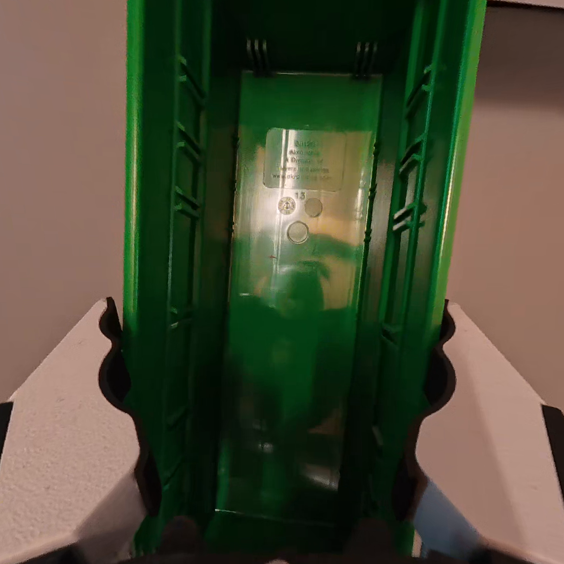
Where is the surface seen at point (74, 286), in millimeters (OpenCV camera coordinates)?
(-193, 8, 343)

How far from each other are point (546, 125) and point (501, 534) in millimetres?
327

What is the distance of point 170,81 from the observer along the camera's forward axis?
14.8cm

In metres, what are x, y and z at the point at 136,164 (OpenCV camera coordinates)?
(-0.048, -0.037, 0.128)

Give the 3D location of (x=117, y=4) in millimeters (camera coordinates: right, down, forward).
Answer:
(-134, -218, 328)

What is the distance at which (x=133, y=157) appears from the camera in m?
0.127

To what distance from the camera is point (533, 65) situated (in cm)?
29.6

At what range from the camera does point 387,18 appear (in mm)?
184

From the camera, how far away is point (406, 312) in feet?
0.453

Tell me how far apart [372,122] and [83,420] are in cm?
20.0

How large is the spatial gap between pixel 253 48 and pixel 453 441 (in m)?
0.210

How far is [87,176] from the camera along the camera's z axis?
1.108 ft

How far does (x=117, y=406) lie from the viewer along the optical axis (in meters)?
0.080

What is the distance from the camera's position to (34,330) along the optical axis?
35.0 centimetres

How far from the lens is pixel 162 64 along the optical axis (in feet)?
0.467
